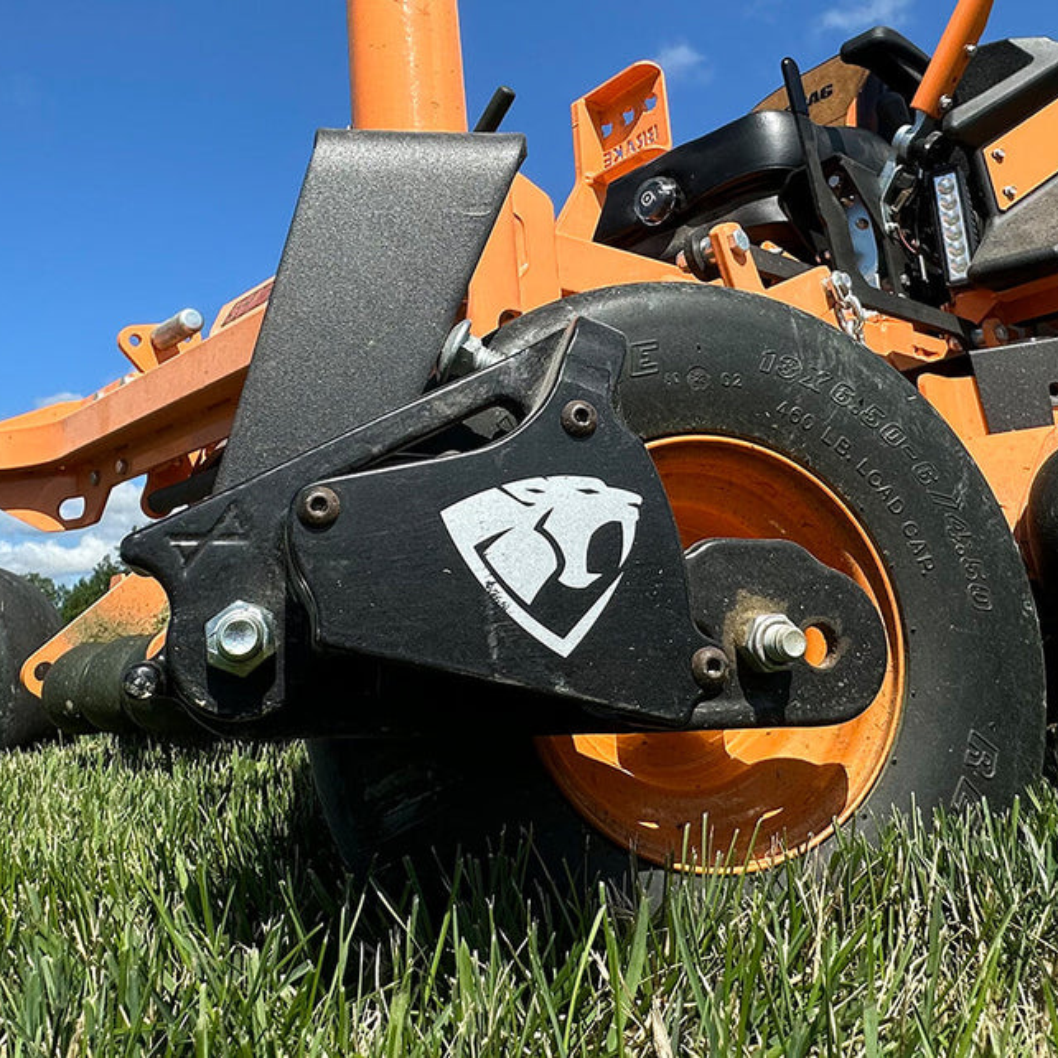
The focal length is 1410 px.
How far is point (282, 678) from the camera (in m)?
0.54
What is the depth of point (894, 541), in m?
0.71
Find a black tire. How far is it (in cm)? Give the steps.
Location: (867, 473)
Edge pixels: (343, 847), (968, 457)
Apparent size = √((968 - 343)² + (847 - 457)²) = 737 px
Real size ≈ 36.8 cm
Depth = focal length · real size / apparent size = 1410 · 36.8 / 737 = 70.4 cm
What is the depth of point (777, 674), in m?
0.61
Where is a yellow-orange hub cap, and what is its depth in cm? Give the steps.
Location: (740, 765)
Edge pixels: (704, 870), (785, 460)
Apparent size = √((785 - 704)² + (870 - 460)²) = 418 px
Real size ≈ 21.3 cm
Depth = focal length · real size / apparent size = 1410 · 21.3 / 418 = 71.8 cm
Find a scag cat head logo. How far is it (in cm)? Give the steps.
Location: (547, 551)
Edge pixels: (445, 513), (618, 577)
Apparent size = √((618 - 445)² + (577 - 513)²) = 184 px
Real size ≈ 7.1 cm
Depth = focal length · real size / apparent size = 1410 · 7.1 / 184 = 54.4 cm
